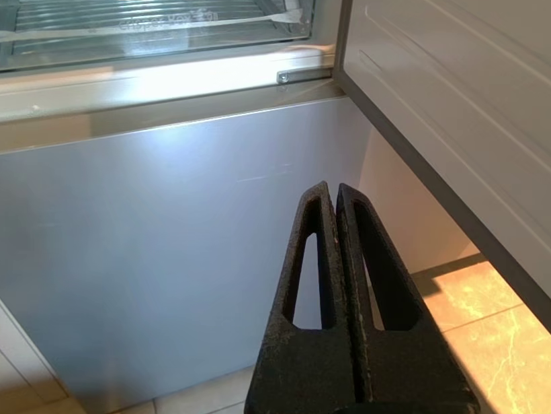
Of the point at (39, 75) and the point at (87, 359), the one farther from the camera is the point at (87, 359).
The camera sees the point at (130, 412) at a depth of 41.6 inches.
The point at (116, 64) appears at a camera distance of 23.0 inches.
